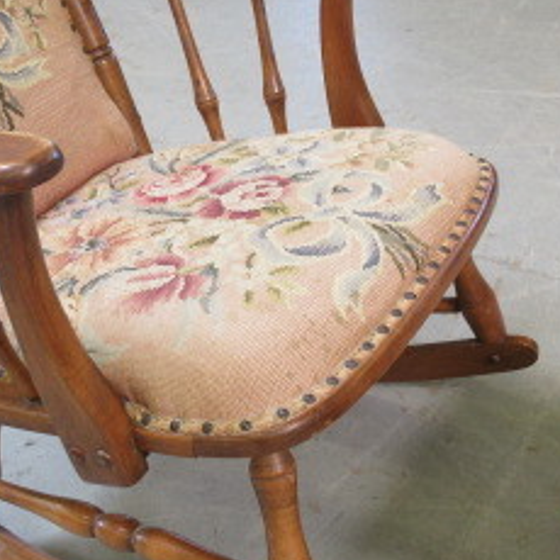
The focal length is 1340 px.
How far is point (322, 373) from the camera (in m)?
1.027
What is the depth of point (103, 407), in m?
1.023
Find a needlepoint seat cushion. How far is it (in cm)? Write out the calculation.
Location: (254, 266)
Endpoints: (6, 320), (488, 188)
Size in pixels = √((488 − 6)² + (320 − 188)²) = 500 px
Real size ≈ 41.2 cm
Depth = focal length × real size ÷ size in pixels = 1340 × 41.2 ÷ 500 = 110.4 cm
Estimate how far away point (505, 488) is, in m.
1.384
